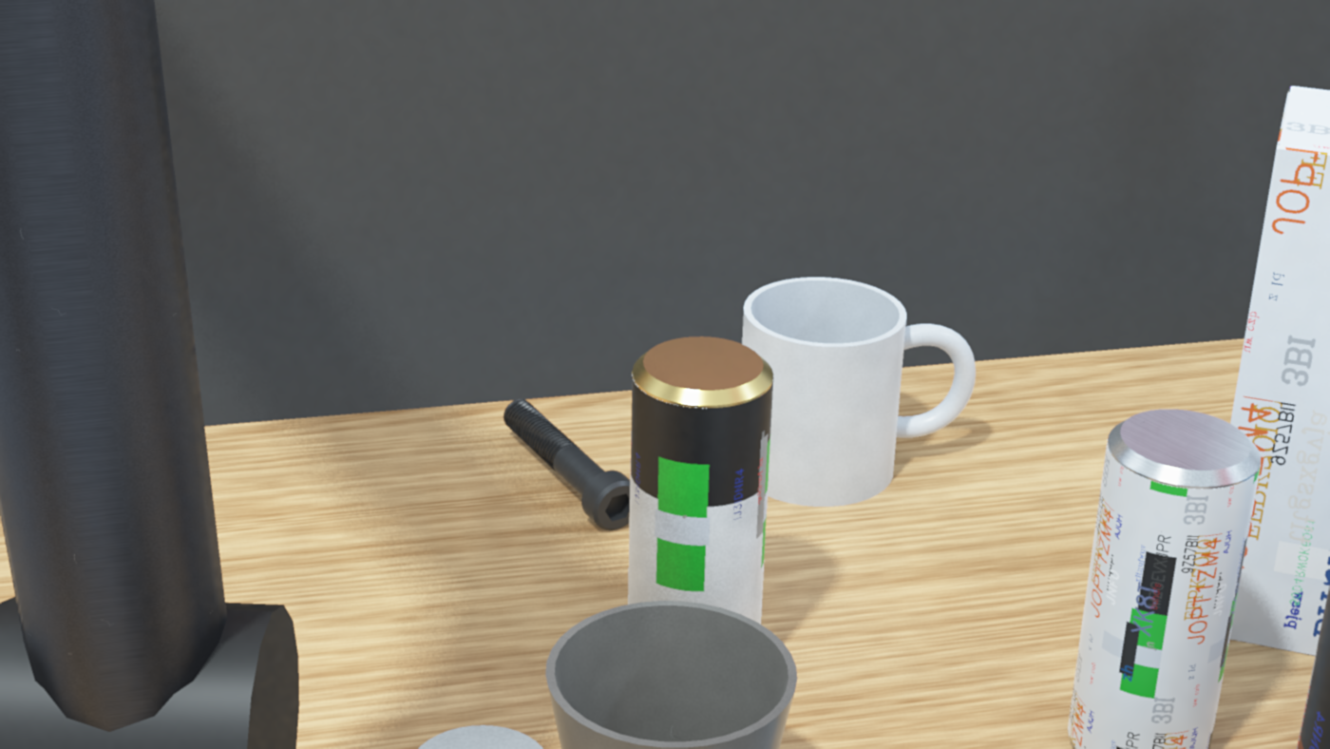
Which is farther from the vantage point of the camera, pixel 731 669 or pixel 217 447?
pixel 217 447

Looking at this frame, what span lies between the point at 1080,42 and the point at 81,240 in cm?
78.6

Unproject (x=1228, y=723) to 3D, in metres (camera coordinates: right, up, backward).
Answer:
(0.219, -0.136, -0.795)

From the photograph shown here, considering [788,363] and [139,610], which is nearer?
[139,610]

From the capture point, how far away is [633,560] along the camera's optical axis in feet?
2.602

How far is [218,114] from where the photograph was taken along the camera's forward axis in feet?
3.489

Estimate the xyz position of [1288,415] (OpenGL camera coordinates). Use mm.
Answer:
(243, -16, -796)

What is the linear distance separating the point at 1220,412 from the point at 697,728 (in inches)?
16.12

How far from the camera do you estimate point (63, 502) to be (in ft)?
1.701

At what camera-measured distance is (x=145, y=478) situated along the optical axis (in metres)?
0.523

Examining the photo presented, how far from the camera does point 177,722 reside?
1.833ft

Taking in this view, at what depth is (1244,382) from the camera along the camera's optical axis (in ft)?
2.613

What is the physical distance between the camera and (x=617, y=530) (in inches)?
35.94

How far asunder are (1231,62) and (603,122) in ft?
1.215

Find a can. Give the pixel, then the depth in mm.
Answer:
(699, 474), 756 mm

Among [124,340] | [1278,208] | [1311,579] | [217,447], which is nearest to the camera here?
[124,340]

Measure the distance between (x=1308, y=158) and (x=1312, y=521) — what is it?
5.98 inches

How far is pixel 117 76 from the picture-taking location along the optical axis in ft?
1.539
